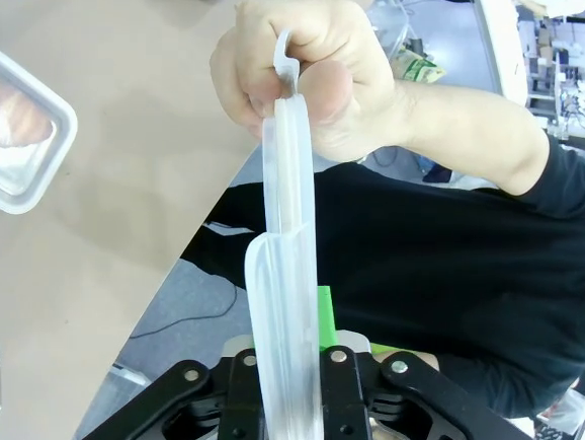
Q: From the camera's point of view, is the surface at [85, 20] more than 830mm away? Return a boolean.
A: false
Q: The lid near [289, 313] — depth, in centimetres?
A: 9.2cm
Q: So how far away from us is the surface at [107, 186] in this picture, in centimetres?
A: 43.6cm
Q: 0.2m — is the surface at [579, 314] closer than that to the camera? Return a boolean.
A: false
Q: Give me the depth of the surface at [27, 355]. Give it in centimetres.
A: 37.8cm
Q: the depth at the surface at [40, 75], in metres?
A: 0.343m
